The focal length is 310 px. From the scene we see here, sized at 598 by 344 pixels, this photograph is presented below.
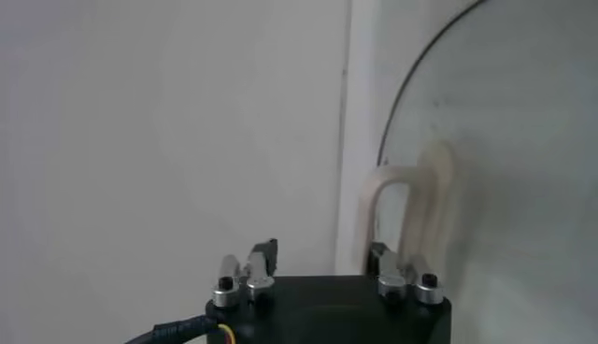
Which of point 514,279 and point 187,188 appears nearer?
point 514,279

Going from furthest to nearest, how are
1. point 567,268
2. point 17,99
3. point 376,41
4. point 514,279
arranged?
point 17,99 > point 376,41 > point 514,279 > point 567,268

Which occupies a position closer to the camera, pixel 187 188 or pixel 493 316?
pixel 493 316

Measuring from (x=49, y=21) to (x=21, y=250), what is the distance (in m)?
0.35

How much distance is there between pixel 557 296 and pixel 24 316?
697 mm

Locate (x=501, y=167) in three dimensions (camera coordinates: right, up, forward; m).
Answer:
(0.112, 0.005, 0.169)

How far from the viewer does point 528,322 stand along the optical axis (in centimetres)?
15.2

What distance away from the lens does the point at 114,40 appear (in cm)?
43.2

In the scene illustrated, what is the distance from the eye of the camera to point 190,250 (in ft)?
1.68

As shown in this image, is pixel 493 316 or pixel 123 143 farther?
pixel 123 143

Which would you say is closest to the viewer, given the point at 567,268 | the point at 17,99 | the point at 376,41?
the point at 567,268

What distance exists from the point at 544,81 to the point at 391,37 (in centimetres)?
19.7

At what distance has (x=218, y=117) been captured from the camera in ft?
1.55

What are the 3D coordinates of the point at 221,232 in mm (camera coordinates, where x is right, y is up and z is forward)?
(-128, -91, 512)

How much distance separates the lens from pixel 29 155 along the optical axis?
451mm

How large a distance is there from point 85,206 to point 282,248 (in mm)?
319

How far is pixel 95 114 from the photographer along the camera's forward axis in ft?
1.48

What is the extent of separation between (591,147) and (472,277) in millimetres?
100

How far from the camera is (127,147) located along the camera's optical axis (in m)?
0.47

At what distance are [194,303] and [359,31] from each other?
504mm

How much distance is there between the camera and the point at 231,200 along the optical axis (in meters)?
0.50

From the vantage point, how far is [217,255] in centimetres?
52.0

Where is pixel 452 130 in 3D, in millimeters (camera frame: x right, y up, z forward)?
(106, 32, 211)
